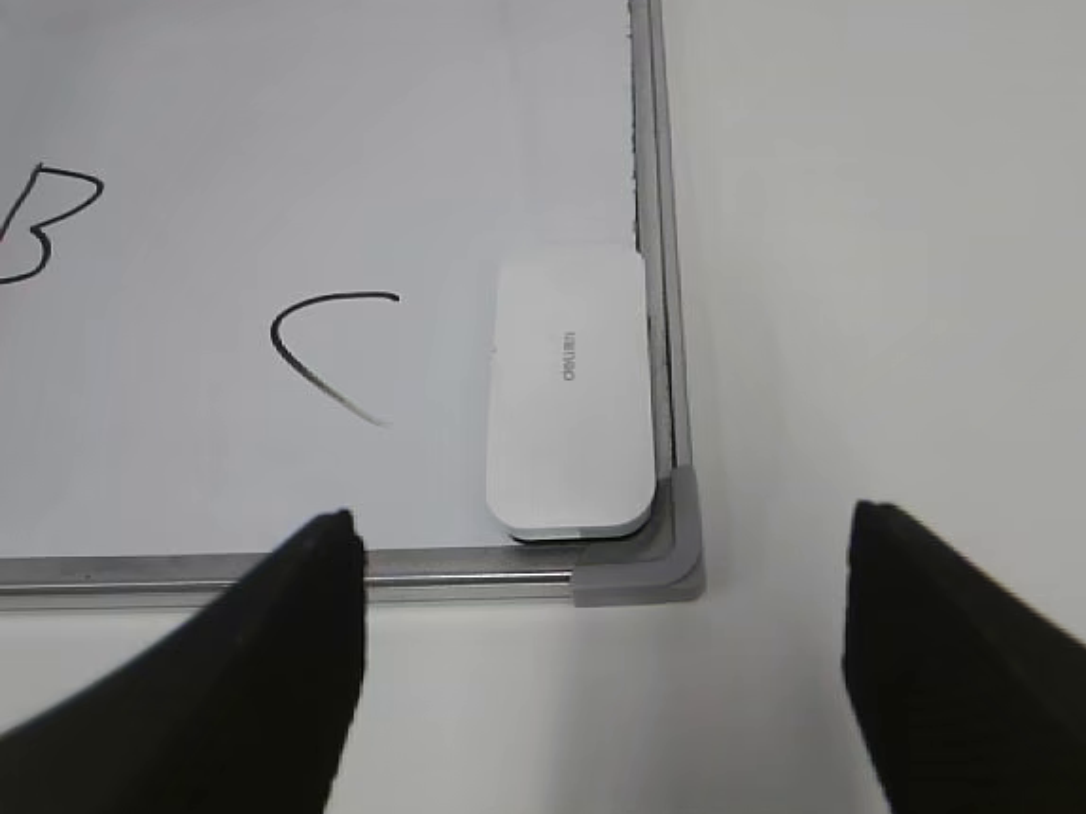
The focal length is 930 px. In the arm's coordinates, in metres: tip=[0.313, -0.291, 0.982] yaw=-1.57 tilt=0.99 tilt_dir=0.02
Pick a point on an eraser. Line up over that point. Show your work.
Eraser: at (570, 392)
Going straight down, the gripper lands at: (613, 805)
Offset right in the picture ≈ -0.014 m
Offset up in the picture ≈ 0.152 m
Picture right, in the arm's axes = (cos(yaw), sin(yaw)) = (cos(-1.57), sin(-1.57)) = (0.001, -1.000)
Picture up, in the arm's axes = (-sin(yaw), cos(yaw)) = (1.000, 0.001)
Move = offset right × picture right + offset up × picture up = -0.014 × (0.001, -1.000) + 0.152 × (1.000, 0.001) = (0.152, 0.014) m
Target = tip + move = (0.313, -0.291) + (0.152, 0.014) = (0.465, -0.277) m
Distance to move = √(0.152² + 0.014²) = 0.153 m
Lined up before moving (within 0.02 m)? 0.153 ≥ 0.02, so no
